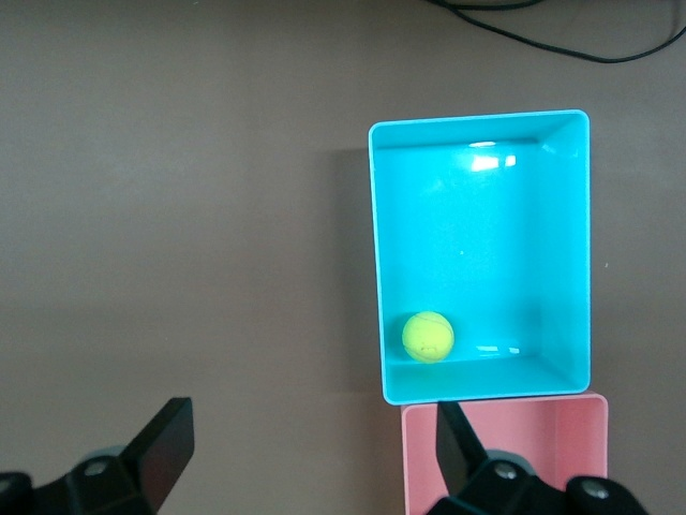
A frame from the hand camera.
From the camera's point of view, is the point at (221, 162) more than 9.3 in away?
yes
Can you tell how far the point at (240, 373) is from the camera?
22.8 in
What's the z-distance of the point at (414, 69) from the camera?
21.3 in
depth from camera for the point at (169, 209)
22.1 in
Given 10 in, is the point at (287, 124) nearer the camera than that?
no
